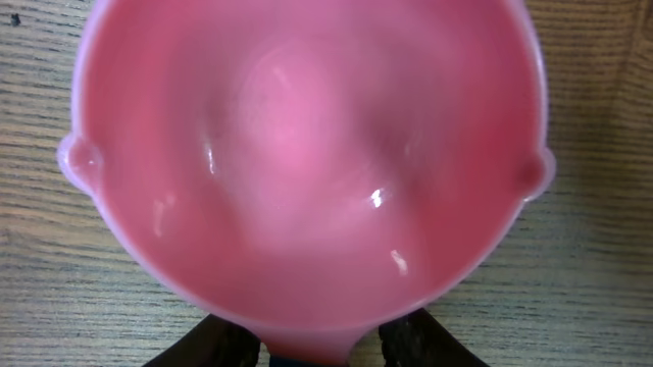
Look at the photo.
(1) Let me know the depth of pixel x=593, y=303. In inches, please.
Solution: about 4.1 in
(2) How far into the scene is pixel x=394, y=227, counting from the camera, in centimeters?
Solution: about 9.0 cm
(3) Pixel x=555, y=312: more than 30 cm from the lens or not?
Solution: no
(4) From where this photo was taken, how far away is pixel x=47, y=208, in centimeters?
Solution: about 9.1 cm
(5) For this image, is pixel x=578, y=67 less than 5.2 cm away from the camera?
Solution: no
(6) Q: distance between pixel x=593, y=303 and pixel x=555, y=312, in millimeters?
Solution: about 13 mm
